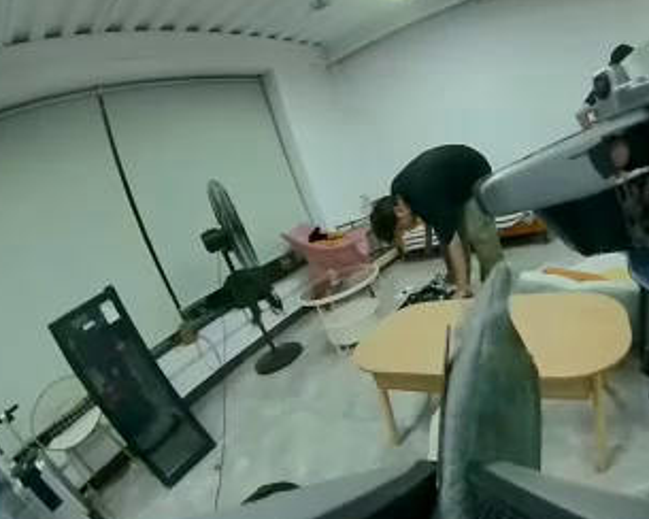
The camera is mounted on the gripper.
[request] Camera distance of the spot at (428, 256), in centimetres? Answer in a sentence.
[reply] The camera sees the spot at (428, 256) at a depth of 374.5 centimetres.
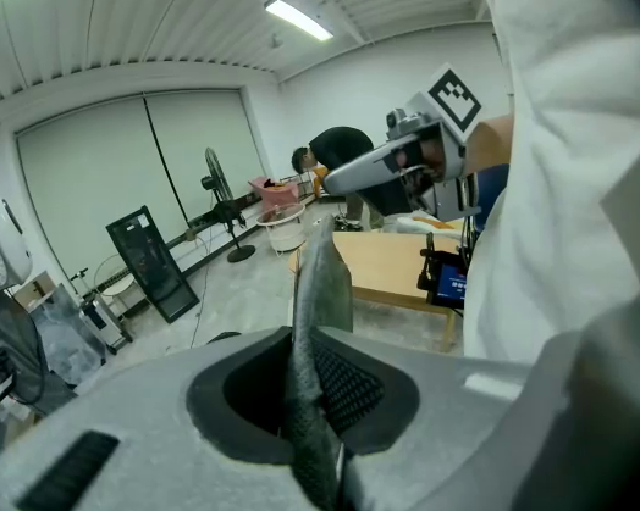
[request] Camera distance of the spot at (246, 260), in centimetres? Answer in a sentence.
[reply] The camera sees the spot at (246, 260) at a depth of 226.8 centimetres.
